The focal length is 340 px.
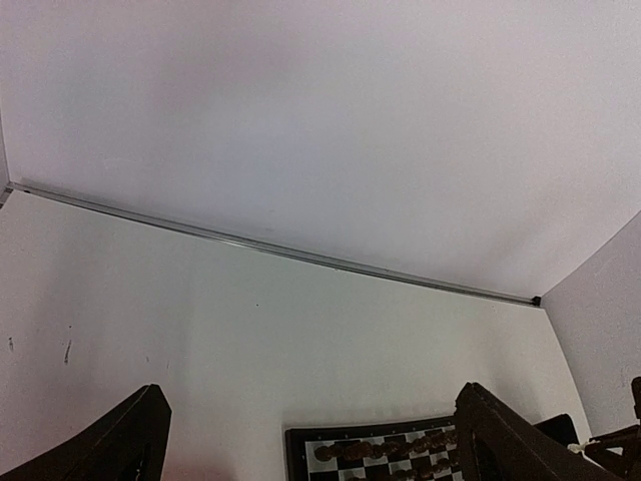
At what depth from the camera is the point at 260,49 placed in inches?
11.36

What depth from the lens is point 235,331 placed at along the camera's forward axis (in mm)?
362

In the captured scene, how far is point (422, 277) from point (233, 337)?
383mm

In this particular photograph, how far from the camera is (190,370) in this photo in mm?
309

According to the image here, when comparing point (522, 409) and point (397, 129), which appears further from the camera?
point (522, 409)

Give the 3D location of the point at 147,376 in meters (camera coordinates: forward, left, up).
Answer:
(0.284, 0.157, -0.135)

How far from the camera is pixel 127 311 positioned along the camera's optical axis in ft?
1.04

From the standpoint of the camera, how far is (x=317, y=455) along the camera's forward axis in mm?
287

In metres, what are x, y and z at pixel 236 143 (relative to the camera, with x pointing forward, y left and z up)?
(0.365, 0.083, 0.102)

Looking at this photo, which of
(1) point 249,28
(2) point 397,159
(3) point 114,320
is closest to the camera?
(1) point 249,28

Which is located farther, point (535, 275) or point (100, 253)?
point (535, 275)

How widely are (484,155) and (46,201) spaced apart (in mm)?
574

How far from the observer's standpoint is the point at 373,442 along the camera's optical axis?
1.046 ft

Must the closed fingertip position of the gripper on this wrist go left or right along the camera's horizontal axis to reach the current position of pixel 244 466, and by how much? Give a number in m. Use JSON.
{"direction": "left", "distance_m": 0.062}

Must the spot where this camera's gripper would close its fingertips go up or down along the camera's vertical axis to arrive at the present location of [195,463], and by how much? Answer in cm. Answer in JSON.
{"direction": "down", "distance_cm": 15.3}

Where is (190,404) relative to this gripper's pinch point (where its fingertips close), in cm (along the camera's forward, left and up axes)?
(19.3, 11.5, -10.9)

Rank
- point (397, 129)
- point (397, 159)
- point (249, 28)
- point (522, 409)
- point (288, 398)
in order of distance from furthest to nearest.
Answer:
point (522, 409)
point (397, 159)
point (397, 129)
point (288, 398)
point (249, 28)

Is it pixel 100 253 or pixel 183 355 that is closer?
pixel 183 355

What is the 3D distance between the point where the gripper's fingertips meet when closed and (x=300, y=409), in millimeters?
273

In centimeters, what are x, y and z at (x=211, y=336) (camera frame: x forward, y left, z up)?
(34.5, 10.7, -10.8)

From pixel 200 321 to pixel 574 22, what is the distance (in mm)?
555

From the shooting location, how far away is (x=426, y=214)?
483mm

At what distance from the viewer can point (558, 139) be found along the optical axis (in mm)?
393

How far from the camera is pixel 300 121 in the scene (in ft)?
1.16

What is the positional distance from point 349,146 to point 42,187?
1.343 feet

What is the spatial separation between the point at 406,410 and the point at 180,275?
1.064ft

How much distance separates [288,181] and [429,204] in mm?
205
